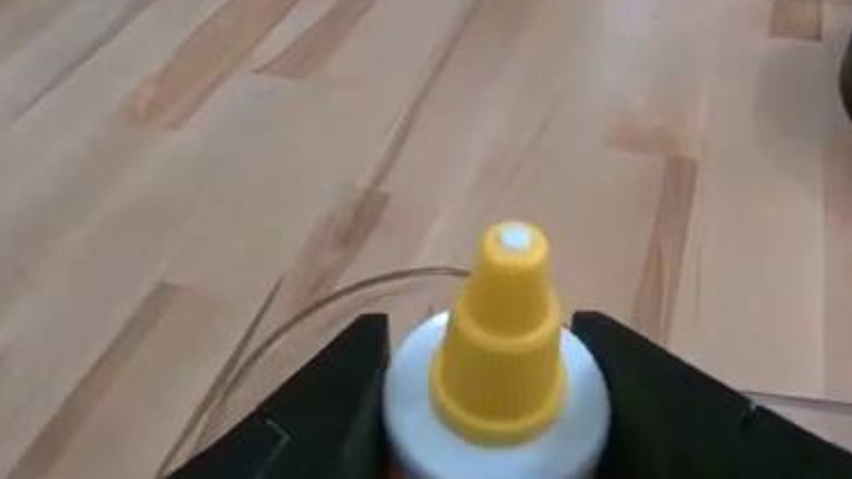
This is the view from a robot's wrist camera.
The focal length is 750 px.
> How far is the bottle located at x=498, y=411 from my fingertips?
3 centimeters
